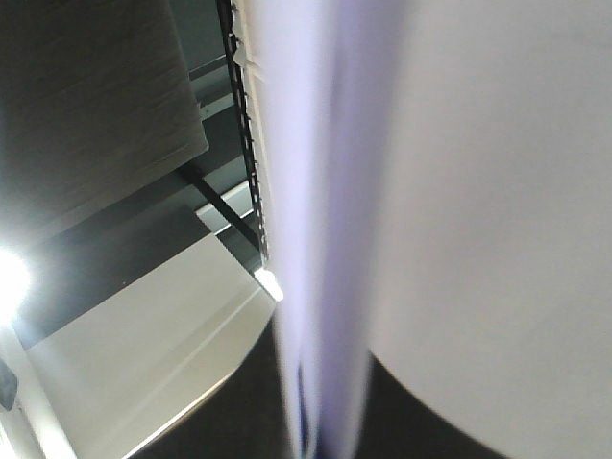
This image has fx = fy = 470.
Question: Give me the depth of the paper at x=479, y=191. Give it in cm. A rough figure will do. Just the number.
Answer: 37

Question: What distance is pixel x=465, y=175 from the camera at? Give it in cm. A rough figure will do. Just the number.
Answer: 38

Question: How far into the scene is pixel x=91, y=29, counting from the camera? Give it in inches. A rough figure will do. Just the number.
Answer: 43

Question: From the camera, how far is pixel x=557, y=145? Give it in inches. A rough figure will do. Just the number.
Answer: 11

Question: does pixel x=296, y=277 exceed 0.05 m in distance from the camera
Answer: Yes.

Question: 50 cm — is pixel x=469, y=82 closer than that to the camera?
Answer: Yes.

